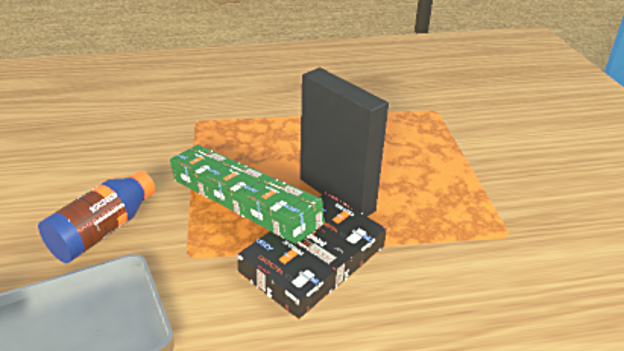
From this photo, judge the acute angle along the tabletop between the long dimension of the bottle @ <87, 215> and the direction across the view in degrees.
56
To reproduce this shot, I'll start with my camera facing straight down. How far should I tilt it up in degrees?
52
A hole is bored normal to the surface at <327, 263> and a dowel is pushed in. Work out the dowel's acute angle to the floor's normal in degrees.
1
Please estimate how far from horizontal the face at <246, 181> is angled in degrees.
9
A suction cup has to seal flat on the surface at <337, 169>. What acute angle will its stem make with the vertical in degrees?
90
